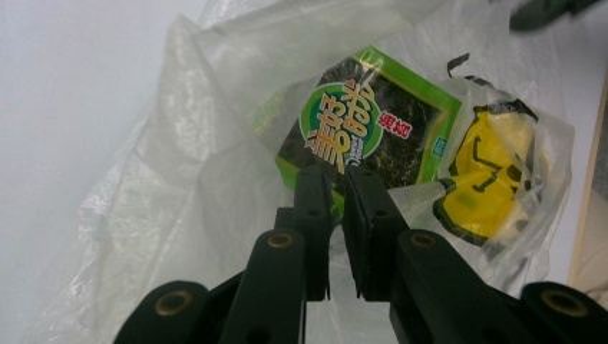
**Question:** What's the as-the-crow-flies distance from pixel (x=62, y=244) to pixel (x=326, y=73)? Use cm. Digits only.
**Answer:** 17.2

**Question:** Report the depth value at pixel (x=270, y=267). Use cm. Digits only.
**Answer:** 6.3

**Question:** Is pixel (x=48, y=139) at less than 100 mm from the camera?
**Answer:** no

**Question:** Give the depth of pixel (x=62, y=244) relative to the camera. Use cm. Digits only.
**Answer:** 16.2

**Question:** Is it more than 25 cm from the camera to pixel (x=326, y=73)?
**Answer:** no

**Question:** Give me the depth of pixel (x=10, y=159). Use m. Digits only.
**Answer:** 0.167

